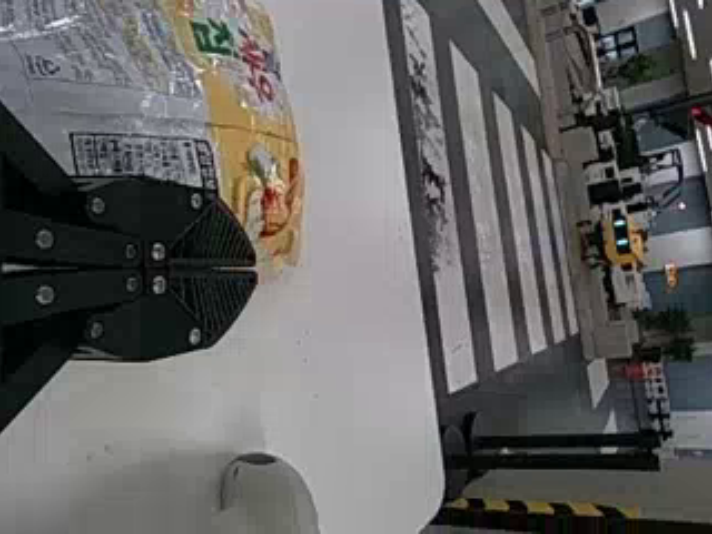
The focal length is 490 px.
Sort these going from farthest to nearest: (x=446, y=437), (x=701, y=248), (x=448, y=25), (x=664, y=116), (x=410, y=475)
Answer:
(x=701, y=248) → (x=664, y=116) → (x=448, y=25) → (x=446, y=437) → (x=410, y=475)

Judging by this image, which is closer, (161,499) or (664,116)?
(161,499)

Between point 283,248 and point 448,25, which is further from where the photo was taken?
point 448,25

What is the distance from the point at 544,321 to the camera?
4.220 meters

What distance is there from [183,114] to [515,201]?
407.0cm

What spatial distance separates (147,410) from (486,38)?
4.485 m

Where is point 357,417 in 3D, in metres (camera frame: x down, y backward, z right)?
(0.134, -0.434, 0.002)

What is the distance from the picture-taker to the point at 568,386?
465.7 centimetres

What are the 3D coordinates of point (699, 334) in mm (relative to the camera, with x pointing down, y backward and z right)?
(1546, -10147, 7790)

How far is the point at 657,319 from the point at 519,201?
28.567 feet

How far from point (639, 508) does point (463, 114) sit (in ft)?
8.129

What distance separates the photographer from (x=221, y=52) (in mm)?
277

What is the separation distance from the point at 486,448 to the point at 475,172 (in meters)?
1.776

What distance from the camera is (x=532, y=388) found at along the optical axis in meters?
3.577

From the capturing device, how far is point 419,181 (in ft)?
7.992

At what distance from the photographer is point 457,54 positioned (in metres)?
3.299

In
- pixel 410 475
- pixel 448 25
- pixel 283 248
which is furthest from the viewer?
pixel 448 25

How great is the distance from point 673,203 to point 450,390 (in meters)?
10.486

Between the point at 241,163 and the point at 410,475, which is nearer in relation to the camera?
the point at 241,163

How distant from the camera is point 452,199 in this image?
110.41 inches

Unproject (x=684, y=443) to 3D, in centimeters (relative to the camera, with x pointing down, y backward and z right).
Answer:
(409.3, -1034.9, 756.0)

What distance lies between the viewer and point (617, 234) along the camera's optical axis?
604.6 centimetres

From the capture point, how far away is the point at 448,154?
2848 mm
